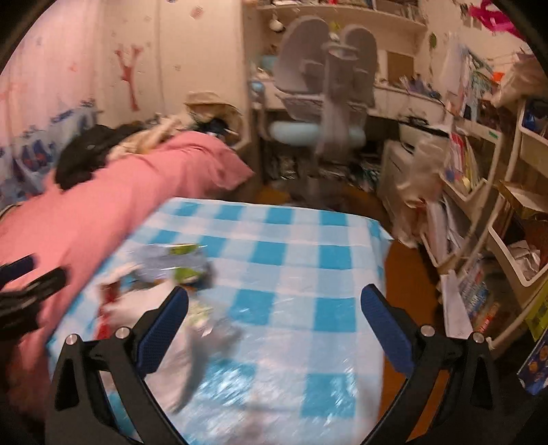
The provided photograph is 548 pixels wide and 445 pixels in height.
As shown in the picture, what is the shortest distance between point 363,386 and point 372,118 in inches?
64.39

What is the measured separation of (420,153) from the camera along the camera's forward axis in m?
0.727

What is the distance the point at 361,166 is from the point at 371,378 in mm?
1497

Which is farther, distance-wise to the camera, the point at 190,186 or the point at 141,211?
the point at 190,186

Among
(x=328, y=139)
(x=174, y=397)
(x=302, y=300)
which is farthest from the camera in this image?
(x=328, y=139)

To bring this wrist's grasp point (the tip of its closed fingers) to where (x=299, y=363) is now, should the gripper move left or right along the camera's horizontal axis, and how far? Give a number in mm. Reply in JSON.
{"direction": "right", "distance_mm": 28}

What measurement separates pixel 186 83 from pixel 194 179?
3.133 ft

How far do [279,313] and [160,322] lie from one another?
0.211 m

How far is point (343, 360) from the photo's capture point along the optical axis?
0.202 m

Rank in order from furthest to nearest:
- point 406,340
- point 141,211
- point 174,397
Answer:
point 141,211
point 174,397
point 406,340

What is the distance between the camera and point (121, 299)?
195 mm

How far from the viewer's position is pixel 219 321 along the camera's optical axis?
0.258 metres

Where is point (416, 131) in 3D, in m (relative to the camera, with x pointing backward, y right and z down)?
(-0.791, 0.714, -0.493)

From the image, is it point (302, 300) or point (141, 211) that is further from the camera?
point (141, 211)

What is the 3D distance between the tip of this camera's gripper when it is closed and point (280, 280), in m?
0.190

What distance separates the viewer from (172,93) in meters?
1.112

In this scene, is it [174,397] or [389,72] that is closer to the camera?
[174,397]

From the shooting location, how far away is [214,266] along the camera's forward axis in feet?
1.124

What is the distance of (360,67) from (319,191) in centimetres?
64.4

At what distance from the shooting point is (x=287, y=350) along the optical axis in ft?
0.732

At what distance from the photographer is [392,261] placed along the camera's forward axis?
0.901 meters

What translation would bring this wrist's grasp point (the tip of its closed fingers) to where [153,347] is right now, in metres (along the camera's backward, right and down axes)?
(0.061, -0.052, 0.013)

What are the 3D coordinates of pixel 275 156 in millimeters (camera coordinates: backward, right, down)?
(-1552, 10, -560)

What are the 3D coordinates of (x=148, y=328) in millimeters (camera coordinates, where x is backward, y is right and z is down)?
(-71, -53, 42)

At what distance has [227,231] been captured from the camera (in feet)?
1.367

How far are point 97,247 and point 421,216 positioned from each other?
1.190m

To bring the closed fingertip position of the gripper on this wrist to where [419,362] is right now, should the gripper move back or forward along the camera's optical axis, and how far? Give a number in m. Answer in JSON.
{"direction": "back", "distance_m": 0.081}
